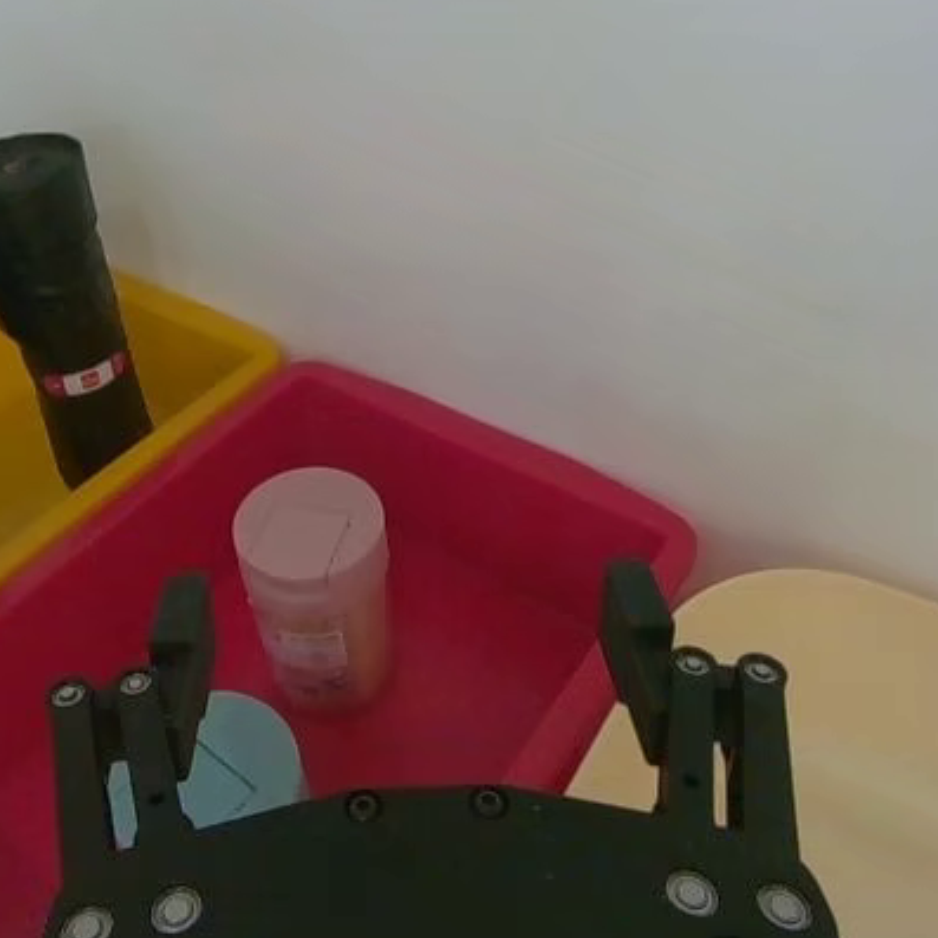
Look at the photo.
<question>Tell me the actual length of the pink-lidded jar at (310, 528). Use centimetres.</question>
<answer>Around 8 centimetres</answer>
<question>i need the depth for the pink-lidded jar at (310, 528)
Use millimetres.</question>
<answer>Around 298 millimetres</answer>
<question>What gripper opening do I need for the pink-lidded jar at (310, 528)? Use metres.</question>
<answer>Around 0.04 metres</answer>
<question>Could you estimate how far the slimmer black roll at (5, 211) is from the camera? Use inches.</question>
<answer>Around 13 inches</answer>
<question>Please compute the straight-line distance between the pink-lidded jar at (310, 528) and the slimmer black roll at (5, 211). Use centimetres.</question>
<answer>Around 16 centimetres</answer>
